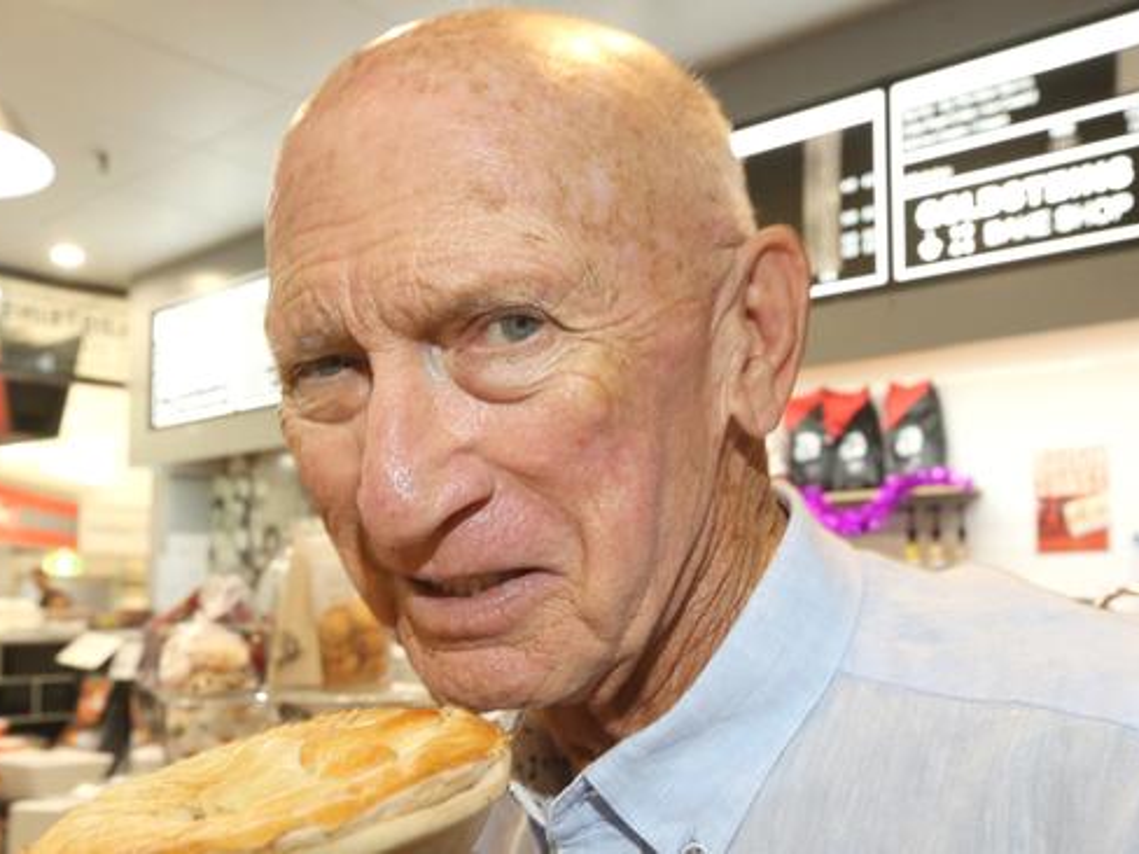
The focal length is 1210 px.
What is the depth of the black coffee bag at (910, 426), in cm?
405.1
